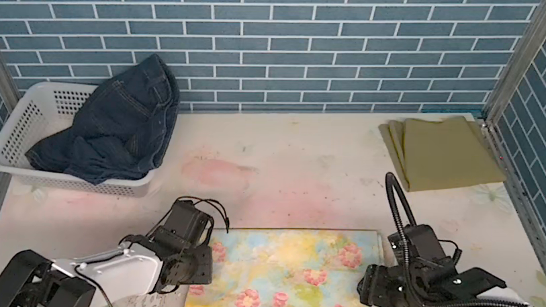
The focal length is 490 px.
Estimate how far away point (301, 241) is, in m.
0.979
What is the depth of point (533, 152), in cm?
112.0
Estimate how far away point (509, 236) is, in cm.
103.6
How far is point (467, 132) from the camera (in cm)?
117.4
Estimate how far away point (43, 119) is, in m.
1.176
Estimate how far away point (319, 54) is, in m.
1.142
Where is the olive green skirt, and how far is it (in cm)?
(454, 152), 114.1 cm
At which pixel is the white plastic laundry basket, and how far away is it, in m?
(46, 105), 1.170 m
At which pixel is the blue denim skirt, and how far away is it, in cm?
(127, 124), 116.2 cm
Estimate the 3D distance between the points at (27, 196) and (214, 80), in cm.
50.3
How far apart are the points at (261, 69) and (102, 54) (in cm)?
37.2
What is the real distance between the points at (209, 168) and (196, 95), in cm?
21.0
